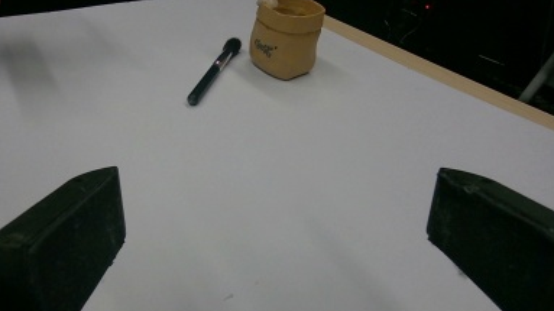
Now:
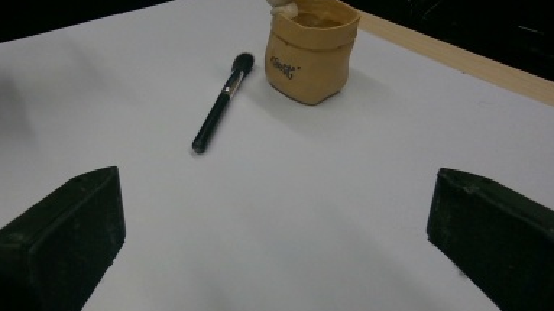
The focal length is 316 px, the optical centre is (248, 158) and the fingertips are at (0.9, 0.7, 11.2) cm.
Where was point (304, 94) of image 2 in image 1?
[280, 70]
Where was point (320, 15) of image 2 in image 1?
[296, 10]
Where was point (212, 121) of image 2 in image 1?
[205, 83]
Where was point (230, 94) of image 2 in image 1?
[220, 67]
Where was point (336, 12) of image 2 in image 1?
[308, 8]
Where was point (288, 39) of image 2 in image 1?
[268, 24]
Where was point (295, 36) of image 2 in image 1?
[274, 22]
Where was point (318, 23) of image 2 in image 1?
[293, 14]
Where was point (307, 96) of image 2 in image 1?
[282, 71]
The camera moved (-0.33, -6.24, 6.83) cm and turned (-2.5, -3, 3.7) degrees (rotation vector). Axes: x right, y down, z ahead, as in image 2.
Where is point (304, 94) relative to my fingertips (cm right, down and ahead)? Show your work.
Same point in image 1: (280, 70)
Lens distortion: small
Corrected for the turn = (280, 70) rotated by (2.5, 3, -3.7) degrees = (291, 52)
Shift in y = 52 - 94 = -42 px
Pixels from centre = 52 - 158 = -106 px
Depth = (focal length · move down - pixels from centre · move ahead) / shift = (316 · (-6.24) - (-106) · 6.83) / (-42) = (-1971.84 - (-723.98)) / (-42) = -1247.86 / (-42) = 29.7 cm
Right of the camera = (x - centre x) · depth / focal length = (304 - 248) · 29.7 / 316 = 5.3 cm
Down from the camera = (y - centre y) · depth / focal length = (94 - 158) · 29.7 / 316 = -6.0 cm
From the fingertips = (right, down, depth) - fingertips = (5.3, -6.0, 29.7) - (0.9, 0.7, 11.2) = (4.4, -6.7, 18.5) cm
Between the fingers? no
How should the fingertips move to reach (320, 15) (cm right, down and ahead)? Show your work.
Same point in image 1: (296, 10)
Lens distortion: small
Corrected for the turn = (296, 10) rotated by (2.5, 3, -3.7) degrees = (304, -12)
Shift in y = -12 - 15 = -27 px
Pixels from centre = -12 - 158 = -170 px
Depth = (focal length · move down - pixels from centre · move ahead) / shift = (316 · (-6.24) - (-170) · 6.83) / (-27) = (-1971.84 - (-1161.1)) / (-27) = -810.74 / (-27) = 30.0 cm
Right of the camera = (x - centre x) · depth / focal length = (320 - 248) · 30.0 / 316 = 6.8 cm
Down from the camera = (y - centre y) · depth / focal length = (15 - 158) · 30.0 / 316 = -13.6 cm
From the fingertips = (right, down, depth) - fingertips = (6.8, -13.6, 30.0) - (0.9, 0.7, 11.2) = (5.9, -14.3, 18.8) cm
Between the fingers? no
